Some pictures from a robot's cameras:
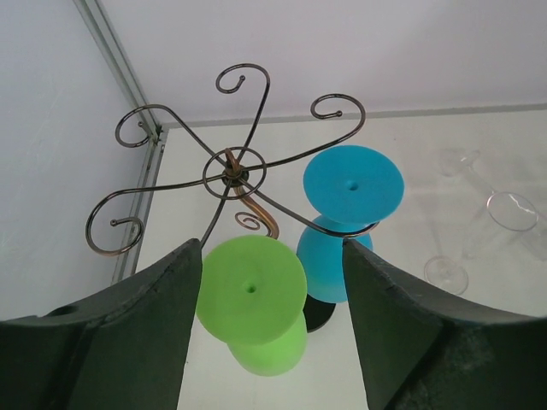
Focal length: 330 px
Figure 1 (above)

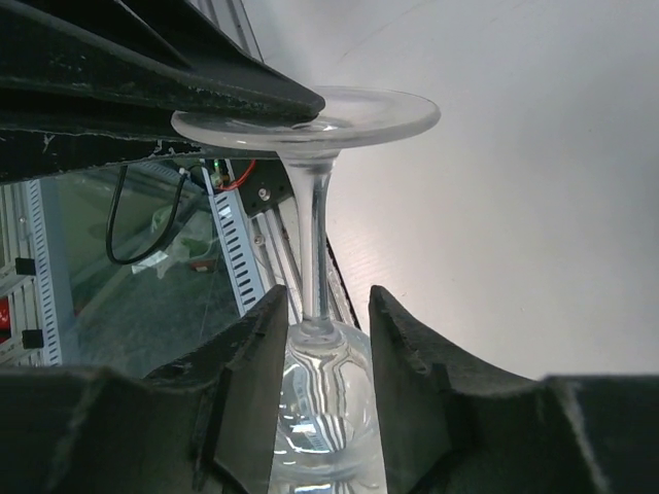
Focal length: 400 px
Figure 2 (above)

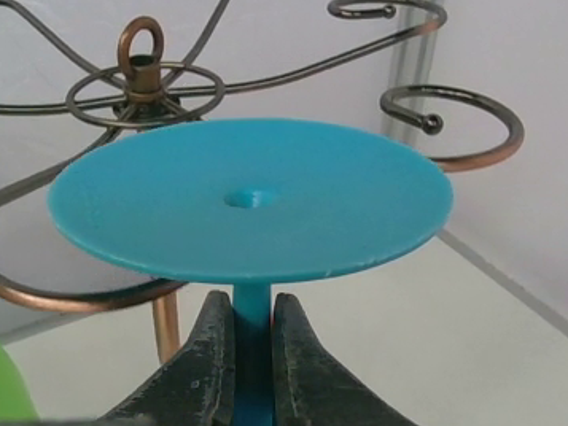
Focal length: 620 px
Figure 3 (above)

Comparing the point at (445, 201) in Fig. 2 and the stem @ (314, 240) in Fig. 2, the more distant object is the point at (445, 201) in Fig. 2.
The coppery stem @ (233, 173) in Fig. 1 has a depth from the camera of 28.4cm.
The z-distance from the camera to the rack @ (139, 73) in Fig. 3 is 21.7cm.
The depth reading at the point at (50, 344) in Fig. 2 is 60.6cm.
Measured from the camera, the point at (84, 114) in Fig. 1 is 57.2cm away.
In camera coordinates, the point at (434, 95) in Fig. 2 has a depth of 39.2cm.
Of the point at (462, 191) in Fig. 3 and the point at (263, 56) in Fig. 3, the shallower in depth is the point at (263, 56) in Fig. 3.
